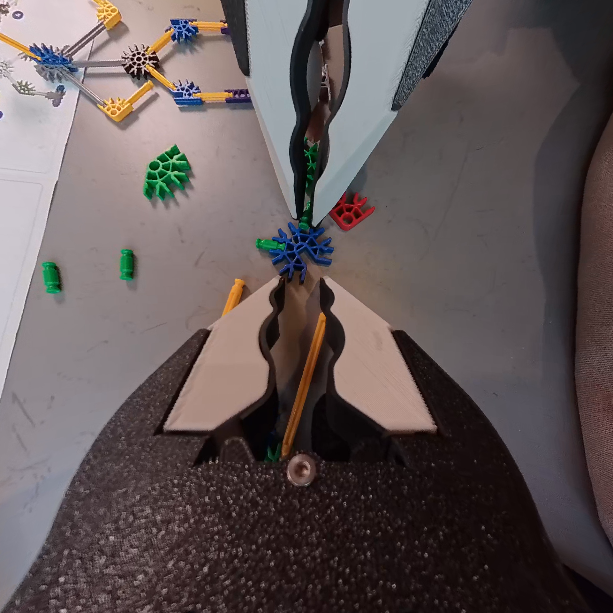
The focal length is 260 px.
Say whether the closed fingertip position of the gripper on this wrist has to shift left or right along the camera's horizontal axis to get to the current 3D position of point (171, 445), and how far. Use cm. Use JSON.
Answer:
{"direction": "left", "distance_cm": 3.2}

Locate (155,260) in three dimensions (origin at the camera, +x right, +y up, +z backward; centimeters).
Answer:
(-9.1, 2.8, -15.4)

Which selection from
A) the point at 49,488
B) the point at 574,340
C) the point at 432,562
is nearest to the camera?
the point at 432,562

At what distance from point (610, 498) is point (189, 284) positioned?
0.248 m

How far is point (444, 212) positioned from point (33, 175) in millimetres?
259

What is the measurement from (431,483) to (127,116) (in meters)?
0.242

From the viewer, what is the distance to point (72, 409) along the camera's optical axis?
0.139 meters

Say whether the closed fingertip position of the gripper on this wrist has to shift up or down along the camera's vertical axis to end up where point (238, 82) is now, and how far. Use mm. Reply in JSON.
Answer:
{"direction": "up", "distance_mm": 138}

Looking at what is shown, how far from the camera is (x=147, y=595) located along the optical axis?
38 millimetres

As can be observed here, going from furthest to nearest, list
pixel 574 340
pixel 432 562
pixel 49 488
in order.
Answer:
1. pixel 574 340
2. pixel 49 488
3. pixel 432 562

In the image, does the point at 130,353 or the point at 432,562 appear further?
the point at 130,353

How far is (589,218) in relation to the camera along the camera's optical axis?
0.503 ft

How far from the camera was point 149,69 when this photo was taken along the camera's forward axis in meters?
0.167

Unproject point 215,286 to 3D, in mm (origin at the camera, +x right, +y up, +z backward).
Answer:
(-55, 12, -154)

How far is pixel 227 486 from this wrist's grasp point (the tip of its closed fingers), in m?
0.115

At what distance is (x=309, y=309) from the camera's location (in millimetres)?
154

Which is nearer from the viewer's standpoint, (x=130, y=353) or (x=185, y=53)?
(x=130, y=353)

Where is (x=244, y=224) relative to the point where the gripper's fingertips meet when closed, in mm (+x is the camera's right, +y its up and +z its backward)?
(-39, 37, -8)

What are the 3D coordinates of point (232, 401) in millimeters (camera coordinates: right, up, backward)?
(-20, -26, -70)

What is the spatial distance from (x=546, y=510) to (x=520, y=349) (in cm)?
8.8

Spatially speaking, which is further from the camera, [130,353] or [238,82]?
[238,82]

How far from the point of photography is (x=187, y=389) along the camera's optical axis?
2.88 inches

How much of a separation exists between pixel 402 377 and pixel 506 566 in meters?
0.042

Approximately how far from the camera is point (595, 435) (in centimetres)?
13.7

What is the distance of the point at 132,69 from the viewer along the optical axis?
166mm

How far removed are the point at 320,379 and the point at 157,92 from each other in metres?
0.215

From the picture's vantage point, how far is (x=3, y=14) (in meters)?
0.173
